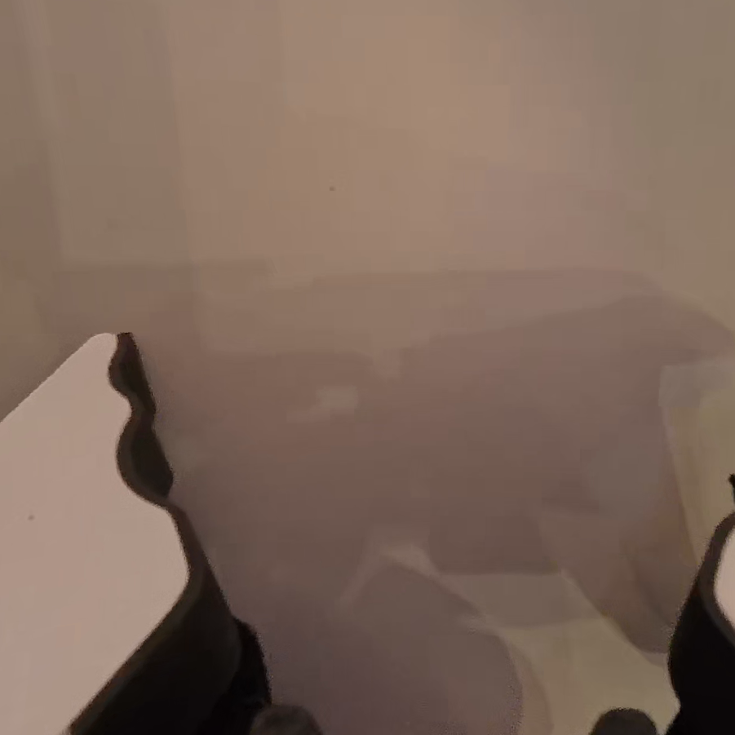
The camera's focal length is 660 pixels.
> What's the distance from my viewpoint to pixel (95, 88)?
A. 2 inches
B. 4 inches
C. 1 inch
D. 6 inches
D
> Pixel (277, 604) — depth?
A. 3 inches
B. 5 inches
B
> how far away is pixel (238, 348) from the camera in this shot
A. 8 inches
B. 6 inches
B
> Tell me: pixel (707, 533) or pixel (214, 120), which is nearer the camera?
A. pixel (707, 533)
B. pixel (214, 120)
A
